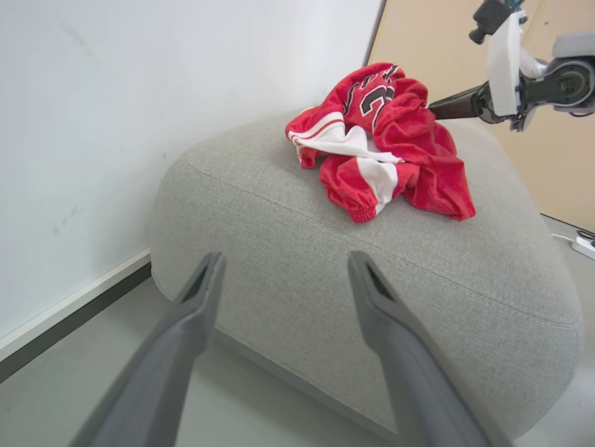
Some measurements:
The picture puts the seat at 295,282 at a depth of 14 in.
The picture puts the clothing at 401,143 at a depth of 13 in.
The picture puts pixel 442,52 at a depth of 52 in.
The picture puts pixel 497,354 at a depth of 12 in.
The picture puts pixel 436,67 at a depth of 53 in.
